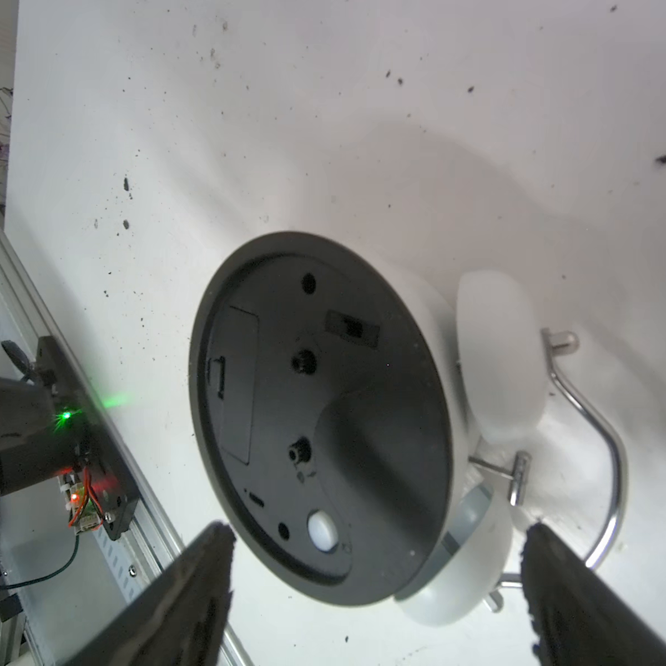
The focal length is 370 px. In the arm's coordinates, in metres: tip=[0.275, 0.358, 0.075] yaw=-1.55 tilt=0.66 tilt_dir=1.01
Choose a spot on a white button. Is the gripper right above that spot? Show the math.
White button: at (322, 530)
Where the gripper would land: (399, 513)
Offset right in the image ≈ -0.030 m
Offset up in the image ≈ -0.015 m
Image right, in the arm's axes = (cos(yaw), sin(yaw)) = (cos(-1.55), sin(-1.55)) = (0.021, -1.000)
Image up, in the arm's axes = (-sin(yaw), cos(yaw)) = (1.000, 0.021)
Move = offset right × image right + offset up × image up = -0.030 × (0.021, -1.000) + (-0.015) × (1.000, 0.021) = (-0.016, 0.030) m
Goal = tip + move = (0.275, 0.358) + (-0.016, 0.030) = (0.259, 0.388) m
Length of the move = √((-0.016)² + 0.030²) = 0.034 m
Lined up (within 0.02 m)? 0.034 ≥ 0.02, so no
